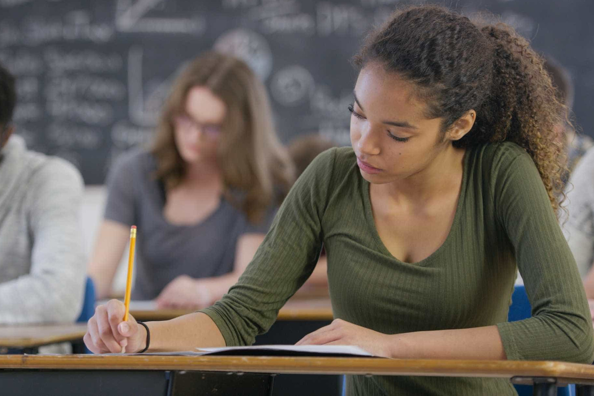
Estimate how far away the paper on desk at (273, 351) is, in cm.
265.1
